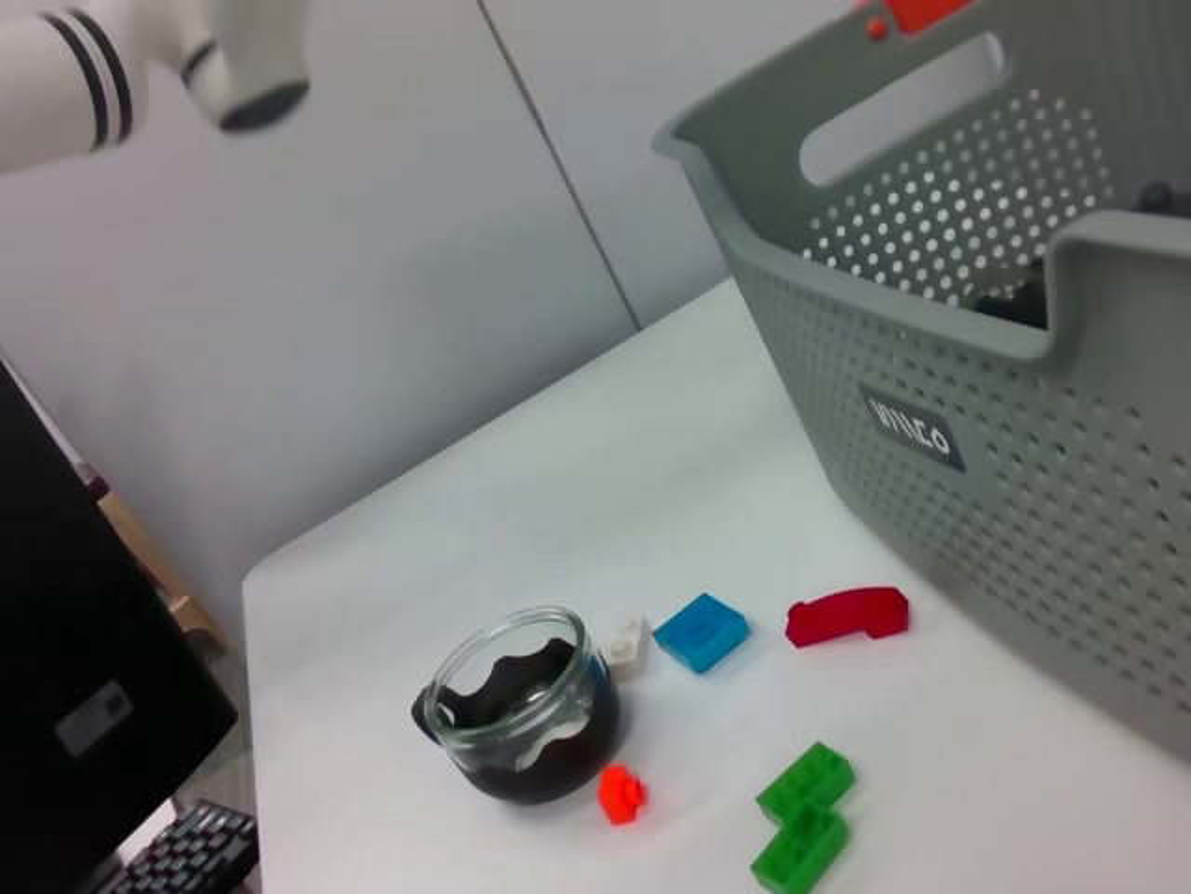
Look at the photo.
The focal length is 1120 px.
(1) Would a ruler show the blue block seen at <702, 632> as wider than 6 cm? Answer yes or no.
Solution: No.
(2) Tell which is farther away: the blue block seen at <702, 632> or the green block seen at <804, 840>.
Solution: The blue block.
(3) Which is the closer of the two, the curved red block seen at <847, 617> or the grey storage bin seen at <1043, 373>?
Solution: The grey storage bin.
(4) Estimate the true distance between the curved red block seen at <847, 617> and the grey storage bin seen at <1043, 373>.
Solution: Roughly 20.1 cm.
